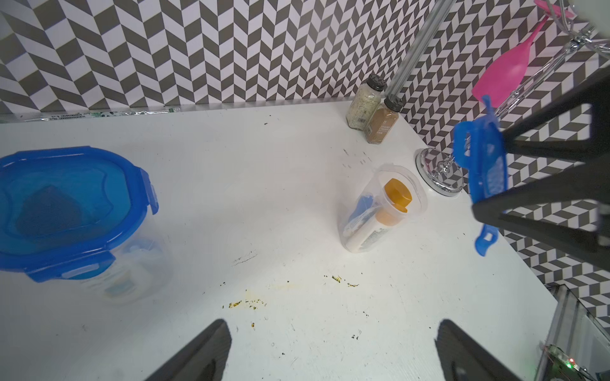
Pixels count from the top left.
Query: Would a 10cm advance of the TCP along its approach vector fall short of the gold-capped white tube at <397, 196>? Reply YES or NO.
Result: YES
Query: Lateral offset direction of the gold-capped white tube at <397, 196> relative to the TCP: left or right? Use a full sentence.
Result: The gold-capped white tube at <397, 196> lies to the gripper's right.
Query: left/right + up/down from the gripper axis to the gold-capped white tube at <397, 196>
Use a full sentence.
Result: The sideways and vertical offset from the gripper's axis to the gold-capped white tube at <397, 196> is 10.2cm to the right and 3.6cm down.
